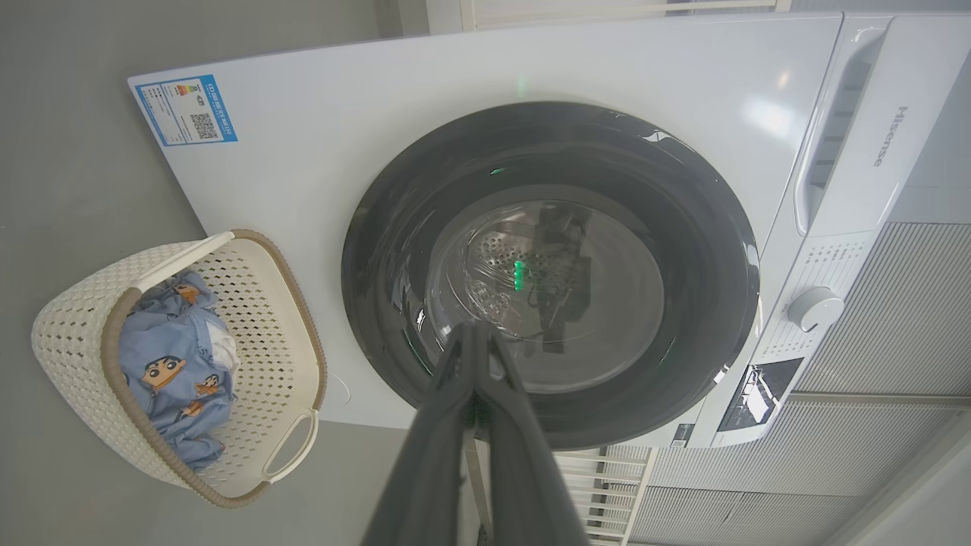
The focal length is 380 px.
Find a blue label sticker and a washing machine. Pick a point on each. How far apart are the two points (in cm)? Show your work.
Blue label sticker: at (183, 103), depth ≈ 36.4 cm
Washing machine: at (608, 186), depth ≈ 35.2 cm
Difference in the image plane ≈ 42.4 cm
Depth difference = 36.4 - 35.2 = 1.2 cm
Distance = sqrt(difference in the image plane^2 + depth difference^2) = sqrt(42.4^2 + 1.2^2) = 42.4 cm
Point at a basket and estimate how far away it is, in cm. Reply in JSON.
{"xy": [237, 260], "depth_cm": 44.1}
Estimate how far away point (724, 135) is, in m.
0.323
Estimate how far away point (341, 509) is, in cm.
83.4
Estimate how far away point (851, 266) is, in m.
0.383
